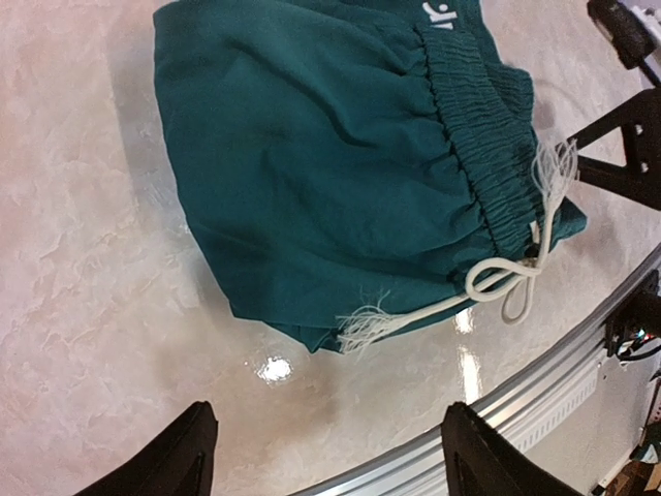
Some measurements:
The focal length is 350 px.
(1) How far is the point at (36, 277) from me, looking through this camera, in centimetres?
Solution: The camera is 19cm from the point at (36, 277).
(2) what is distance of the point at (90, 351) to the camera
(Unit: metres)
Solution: About 0.20m from the camera.
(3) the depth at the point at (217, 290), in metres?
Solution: Estimated at 0.23m.
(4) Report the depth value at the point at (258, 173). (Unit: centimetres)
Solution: The depth is 17cm.
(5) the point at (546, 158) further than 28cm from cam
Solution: No.
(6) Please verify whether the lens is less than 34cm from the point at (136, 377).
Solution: Yes.
